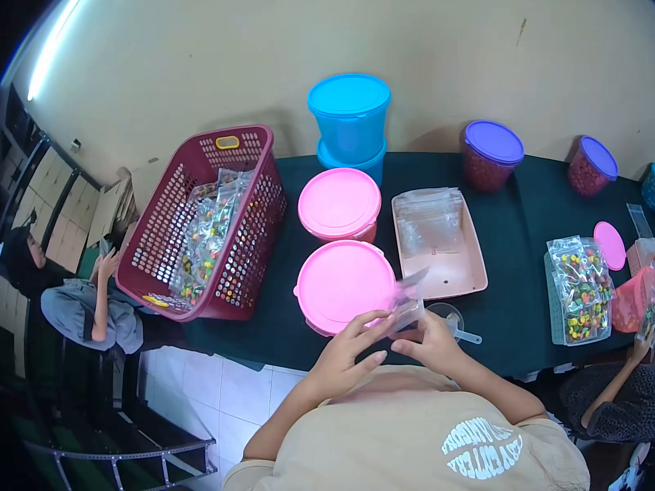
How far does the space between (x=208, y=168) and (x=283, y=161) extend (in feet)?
1.035

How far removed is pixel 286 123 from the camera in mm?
865

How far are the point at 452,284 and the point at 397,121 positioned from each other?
55.6 centimetres

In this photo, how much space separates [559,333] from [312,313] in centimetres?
67.3

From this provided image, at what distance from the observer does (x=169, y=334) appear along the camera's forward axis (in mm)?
869

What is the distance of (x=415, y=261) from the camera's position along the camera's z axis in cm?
69.4

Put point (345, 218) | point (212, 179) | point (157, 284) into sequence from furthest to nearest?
point (212, 179) → point (157, 284) → point (345, 218)

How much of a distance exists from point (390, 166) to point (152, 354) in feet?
7.516

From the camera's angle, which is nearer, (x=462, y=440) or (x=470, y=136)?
(x=462, y=440)

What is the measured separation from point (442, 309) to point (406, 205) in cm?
31.4

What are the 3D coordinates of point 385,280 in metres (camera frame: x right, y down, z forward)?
(0.119, 0.073, 0.506)

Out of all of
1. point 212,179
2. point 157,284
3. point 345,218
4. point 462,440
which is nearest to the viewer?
point 462,440

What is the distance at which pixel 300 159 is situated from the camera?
99.6 centimetres

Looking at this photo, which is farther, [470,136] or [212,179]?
[212,179]

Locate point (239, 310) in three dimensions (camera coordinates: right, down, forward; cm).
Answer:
(-24.4, 17.5, 64.0)

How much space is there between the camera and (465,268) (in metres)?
0.665

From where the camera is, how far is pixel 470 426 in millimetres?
178

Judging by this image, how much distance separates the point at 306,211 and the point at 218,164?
45.0 centimetres

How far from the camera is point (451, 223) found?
667mm

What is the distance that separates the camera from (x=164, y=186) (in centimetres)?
71.1

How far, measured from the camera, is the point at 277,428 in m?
0.312

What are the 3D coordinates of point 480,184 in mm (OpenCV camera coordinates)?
(524, -218, 737)
